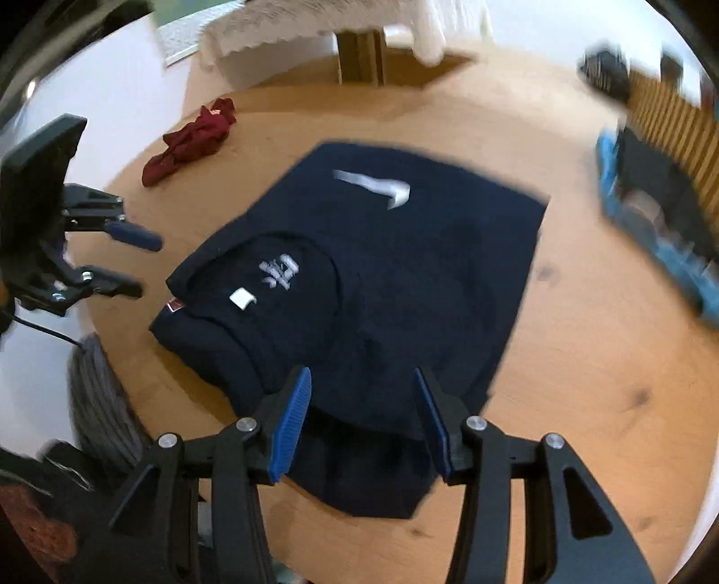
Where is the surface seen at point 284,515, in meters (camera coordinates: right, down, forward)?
(-0.053, 0.152, 0.151)

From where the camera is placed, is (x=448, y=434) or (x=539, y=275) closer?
(x=448, y=434)

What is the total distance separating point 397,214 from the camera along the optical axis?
278 millimetres

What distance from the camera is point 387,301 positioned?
223mm

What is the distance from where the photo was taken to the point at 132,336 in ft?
0.835

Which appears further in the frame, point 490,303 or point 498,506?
point 490,303

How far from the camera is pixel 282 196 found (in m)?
0.316

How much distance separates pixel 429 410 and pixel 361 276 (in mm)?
160

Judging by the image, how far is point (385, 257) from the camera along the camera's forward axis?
0.248 meters

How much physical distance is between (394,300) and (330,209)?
13.5 centimetres

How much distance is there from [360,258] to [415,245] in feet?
0.177

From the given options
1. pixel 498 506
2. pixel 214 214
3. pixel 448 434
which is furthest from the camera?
pixel 214 214

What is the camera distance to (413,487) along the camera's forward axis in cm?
14.9

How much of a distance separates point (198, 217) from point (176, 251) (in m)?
0.061

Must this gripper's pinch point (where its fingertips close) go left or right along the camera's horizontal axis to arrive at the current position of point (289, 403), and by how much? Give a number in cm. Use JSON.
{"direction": "left", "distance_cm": 2.5}

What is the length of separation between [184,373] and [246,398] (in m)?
0.102

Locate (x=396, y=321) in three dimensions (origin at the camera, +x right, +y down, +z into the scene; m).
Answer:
(0.030, 0.014, 0.213)

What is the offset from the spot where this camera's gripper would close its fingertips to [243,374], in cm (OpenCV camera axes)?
(-8.0, 1.2, 4.7)

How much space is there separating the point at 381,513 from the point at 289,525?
0.222 feet

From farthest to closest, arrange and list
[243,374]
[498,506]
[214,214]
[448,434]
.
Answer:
1. [214,214]
2. [243,374]
3. [448,434]
4. [498,506]

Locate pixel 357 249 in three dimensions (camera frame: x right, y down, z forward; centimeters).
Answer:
(-0.1, -5.1, 25.4)

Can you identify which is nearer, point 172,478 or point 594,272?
point 172,478

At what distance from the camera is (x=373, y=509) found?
0.147 metres

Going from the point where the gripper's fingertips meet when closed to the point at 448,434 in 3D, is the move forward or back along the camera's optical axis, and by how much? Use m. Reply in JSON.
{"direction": "back", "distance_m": 0.055}

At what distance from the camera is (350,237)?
10.38 inches

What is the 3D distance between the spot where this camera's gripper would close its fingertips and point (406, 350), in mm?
78

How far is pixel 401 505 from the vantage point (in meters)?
0.145
